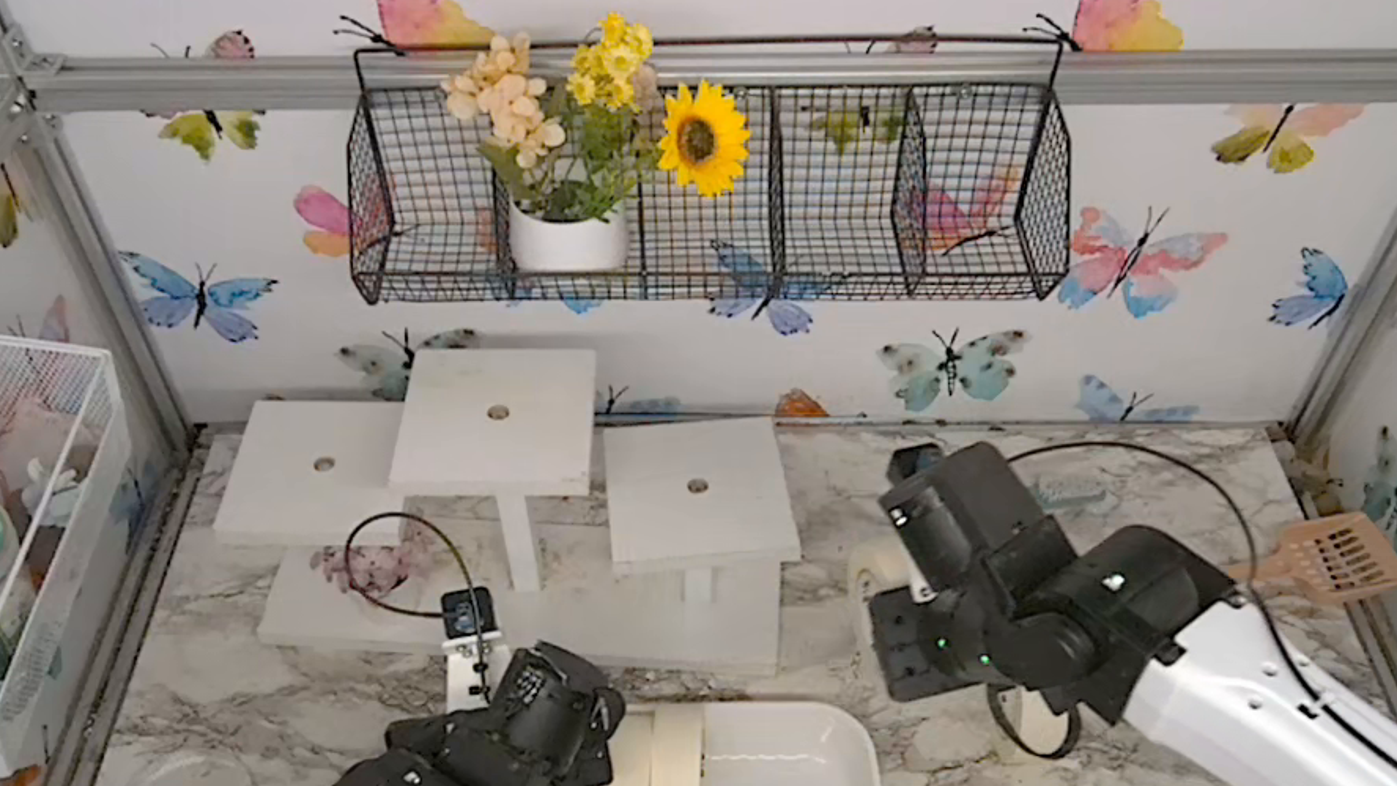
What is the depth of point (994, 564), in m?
0.580
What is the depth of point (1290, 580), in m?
1.103
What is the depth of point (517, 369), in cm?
95.9
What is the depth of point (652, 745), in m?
0.874
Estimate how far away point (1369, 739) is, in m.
0.477
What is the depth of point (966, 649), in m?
0.633
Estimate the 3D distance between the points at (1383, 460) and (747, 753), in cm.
69.1
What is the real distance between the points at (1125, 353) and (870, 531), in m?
0.317
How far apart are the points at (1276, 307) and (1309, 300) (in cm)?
3.1
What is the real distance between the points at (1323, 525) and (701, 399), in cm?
62.8
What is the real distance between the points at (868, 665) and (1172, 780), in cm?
26.7
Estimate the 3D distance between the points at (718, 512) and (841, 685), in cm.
20.6
